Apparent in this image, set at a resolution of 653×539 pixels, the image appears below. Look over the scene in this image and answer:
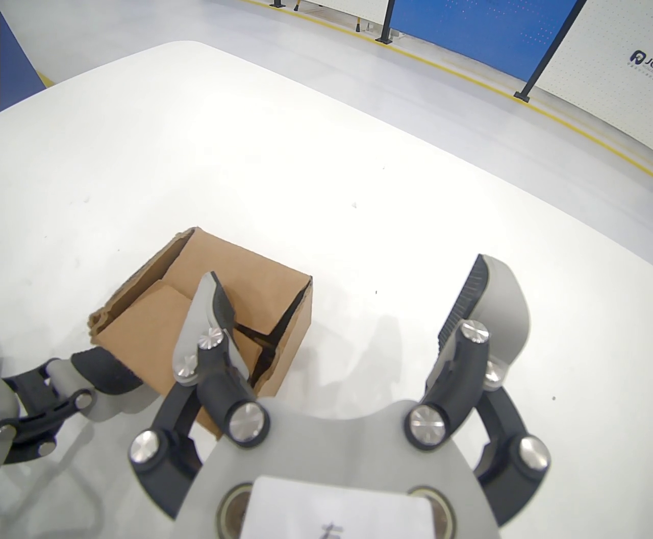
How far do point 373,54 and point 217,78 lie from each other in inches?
99.33

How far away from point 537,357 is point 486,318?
20.4 centimetres

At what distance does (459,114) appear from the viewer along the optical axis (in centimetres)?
182.3

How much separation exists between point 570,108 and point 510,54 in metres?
0.699

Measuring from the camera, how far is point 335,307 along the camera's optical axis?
0.700 ft

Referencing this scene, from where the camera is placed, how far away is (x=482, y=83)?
2.191m

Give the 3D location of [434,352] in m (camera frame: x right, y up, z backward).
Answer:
(0.089, -0.082, -0.203)

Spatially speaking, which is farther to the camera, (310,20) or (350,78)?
(310,20)

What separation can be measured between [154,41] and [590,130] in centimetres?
391.2

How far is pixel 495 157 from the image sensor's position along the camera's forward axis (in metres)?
1.575

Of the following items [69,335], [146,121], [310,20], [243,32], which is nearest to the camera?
[69,335]

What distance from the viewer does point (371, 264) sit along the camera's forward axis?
24.1 centimetres

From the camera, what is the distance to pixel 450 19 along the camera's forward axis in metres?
2.055

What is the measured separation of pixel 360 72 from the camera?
6.584 feet

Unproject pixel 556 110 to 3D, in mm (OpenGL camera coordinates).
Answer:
(2024, 1289, -2047)

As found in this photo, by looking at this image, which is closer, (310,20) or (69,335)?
(69,335)

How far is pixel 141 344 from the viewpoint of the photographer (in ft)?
0.393

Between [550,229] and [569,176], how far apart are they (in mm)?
1917

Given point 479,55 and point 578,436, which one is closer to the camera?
point 578,436

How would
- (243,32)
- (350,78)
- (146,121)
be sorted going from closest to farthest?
(146,121), (350,78), (243,32)

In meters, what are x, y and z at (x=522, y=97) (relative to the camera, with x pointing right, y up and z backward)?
(1.725, 1.412, -2.092)

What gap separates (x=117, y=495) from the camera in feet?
0.423

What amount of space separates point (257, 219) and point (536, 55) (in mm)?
2857
